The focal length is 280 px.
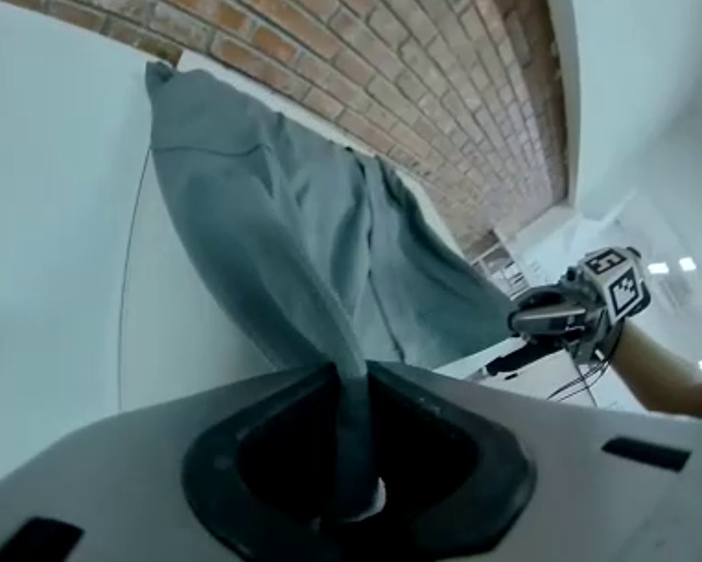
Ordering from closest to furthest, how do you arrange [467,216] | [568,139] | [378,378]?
[378,378] < [568,139] < [467,216]

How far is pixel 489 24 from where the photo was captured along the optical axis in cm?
49.8

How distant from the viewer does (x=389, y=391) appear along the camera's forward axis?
0.305ft

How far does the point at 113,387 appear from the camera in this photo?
5.39 inches

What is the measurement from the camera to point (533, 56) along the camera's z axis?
62.7cm

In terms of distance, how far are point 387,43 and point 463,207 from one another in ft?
3.646

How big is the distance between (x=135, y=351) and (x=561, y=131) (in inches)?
69.26

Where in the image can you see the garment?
(282,242)

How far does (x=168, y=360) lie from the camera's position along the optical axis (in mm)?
169

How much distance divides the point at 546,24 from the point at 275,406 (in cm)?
110.3

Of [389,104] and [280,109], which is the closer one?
[280,109]

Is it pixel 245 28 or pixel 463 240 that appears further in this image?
pixel 463 240

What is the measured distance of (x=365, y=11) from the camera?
409 mm

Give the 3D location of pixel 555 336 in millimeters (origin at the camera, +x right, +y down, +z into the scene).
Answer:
(276, 84, 334)

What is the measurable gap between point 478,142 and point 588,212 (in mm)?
2048

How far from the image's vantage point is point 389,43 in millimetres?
493

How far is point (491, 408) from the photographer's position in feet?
0.230

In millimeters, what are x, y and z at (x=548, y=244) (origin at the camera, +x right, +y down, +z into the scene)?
(1998, -310, 2469)
